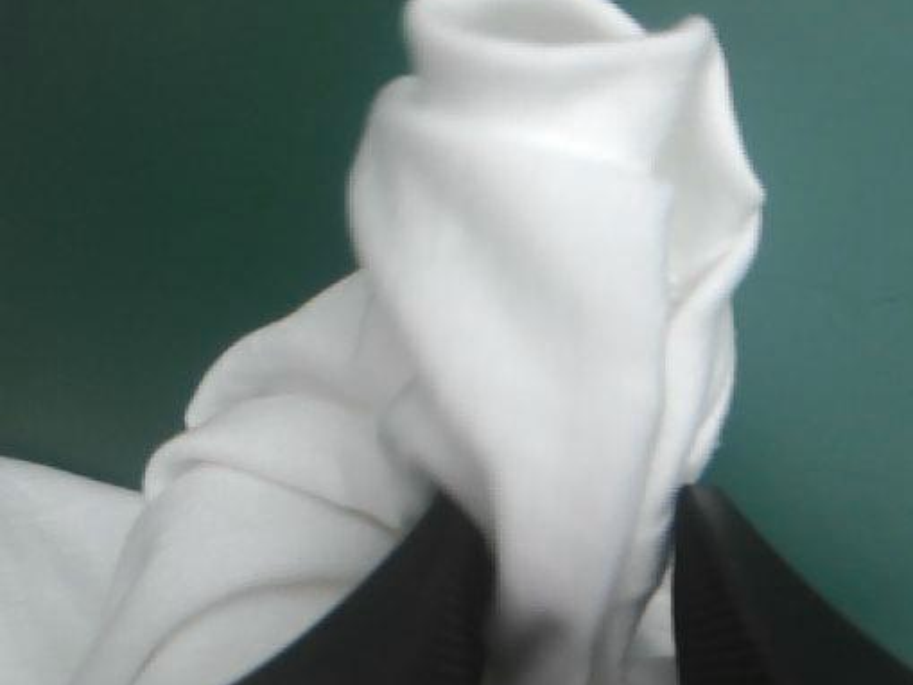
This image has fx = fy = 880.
**Current distance from fingertips to the white fabric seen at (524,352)? (in centimeters)**
3.3

